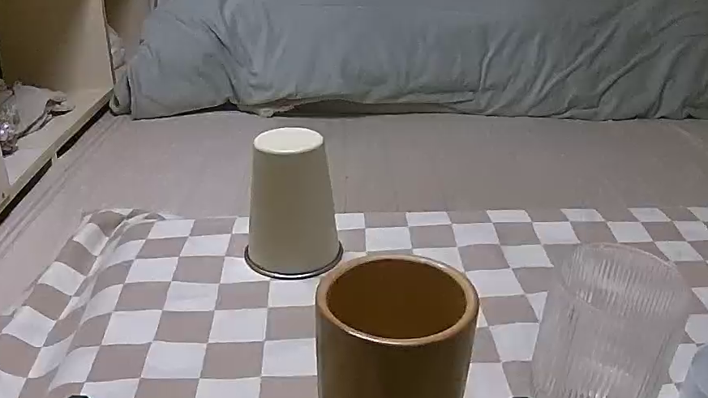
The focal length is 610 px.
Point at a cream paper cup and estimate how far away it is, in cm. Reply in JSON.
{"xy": [292, 199], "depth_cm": 47.1}
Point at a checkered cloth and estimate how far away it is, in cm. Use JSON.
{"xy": [154, 341], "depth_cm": 42.2}
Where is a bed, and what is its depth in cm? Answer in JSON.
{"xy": [543, 164], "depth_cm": 87.6}
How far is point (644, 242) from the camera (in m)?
0.510
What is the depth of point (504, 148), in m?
0.939
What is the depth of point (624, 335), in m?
0.232
